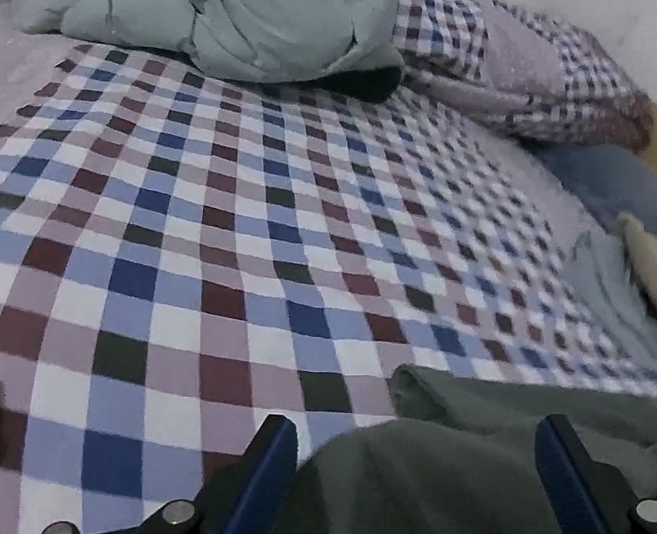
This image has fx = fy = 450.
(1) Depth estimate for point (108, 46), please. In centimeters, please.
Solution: 43.2
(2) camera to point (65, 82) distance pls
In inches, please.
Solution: 14.2
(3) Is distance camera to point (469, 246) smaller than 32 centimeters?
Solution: no
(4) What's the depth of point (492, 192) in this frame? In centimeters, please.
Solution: 63.5
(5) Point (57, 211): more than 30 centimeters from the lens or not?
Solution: no
